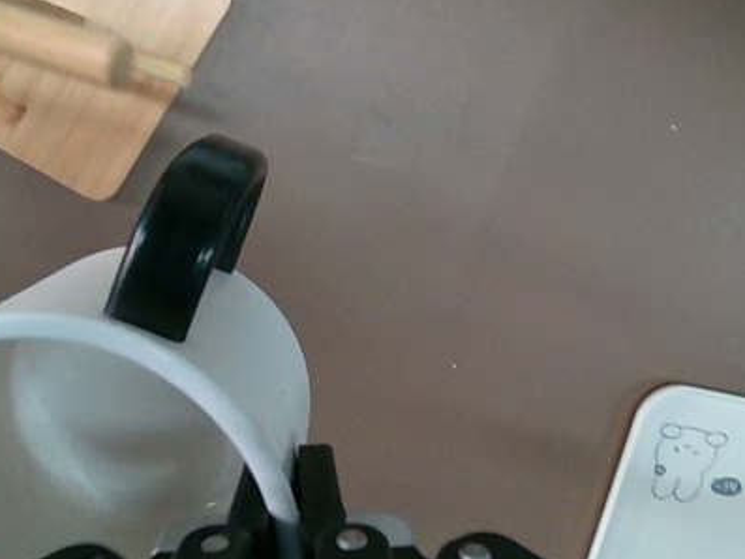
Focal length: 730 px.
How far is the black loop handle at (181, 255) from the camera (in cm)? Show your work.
True size: about 3.9 cm
Edges: (151, 331), (228, 139)
Size in pixels = sqrt((228 - 151)^2 + (331 - 139)^2) = 207 px
Depth = focal length * true size / size in pixels = 730 * 3.9 / 207 = 13.8 cm
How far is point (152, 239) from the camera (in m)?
0.131
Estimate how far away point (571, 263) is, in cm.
52.2
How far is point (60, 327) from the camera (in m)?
0.126
